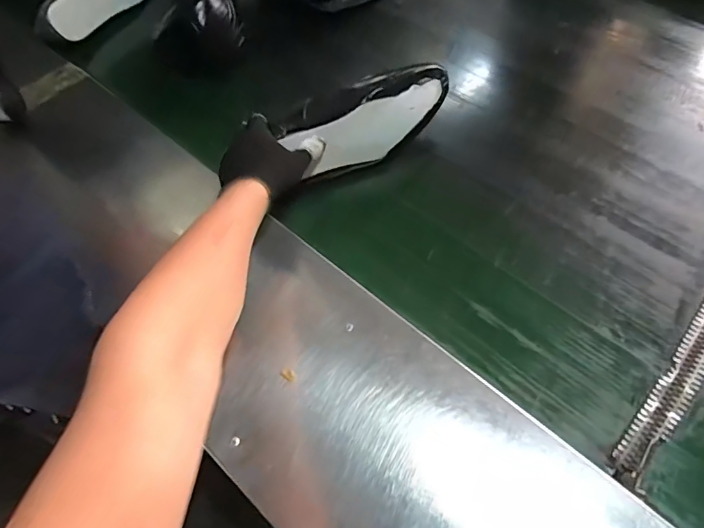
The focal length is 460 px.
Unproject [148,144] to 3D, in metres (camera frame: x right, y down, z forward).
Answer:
(-0.293, -0.172, 0.686)

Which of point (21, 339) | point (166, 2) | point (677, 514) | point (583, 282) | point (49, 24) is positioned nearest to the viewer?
point (677, 514)

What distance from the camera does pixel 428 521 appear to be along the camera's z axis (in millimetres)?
390

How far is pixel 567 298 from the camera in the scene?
0.512 meters

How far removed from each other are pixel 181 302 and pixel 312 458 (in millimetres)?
193

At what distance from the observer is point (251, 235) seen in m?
0.447

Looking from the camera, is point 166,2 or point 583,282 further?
point 166,2

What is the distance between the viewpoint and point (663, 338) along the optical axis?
47.6 cm

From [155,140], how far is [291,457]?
1.644 ft

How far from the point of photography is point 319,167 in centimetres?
60.5

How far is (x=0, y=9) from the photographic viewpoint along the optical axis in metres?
0.967

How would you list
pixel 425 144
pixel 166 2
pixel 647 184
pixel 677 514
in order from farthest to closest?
1. pixel 166 2
2. pixel 425 144
3. pixel 647 184
4. pixel 677 514

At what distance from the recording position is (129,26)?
881mm

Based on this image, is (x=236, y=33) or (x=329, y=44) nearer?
(x=236, y=33)

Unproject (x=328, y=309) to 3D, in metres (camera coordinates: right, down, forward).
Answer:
(-0.025, 0.048, 0.498)

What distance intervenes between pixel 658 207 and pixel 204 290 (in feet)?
1.792

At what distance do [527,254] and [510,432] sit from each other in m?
0.215

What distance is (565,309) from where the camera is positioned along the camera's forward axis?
0.507 metres

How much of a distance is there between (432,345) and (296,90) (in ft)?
1.570

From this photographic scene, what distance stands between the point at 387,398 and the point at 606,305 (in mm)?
266

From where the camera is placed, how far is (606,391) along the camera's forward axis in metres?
0.455

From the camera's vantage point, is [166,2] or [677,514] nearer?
[677,514]

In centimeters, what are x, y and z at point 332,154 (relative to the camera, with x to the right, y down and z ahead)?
(-2.5, -14.2, 60.2)
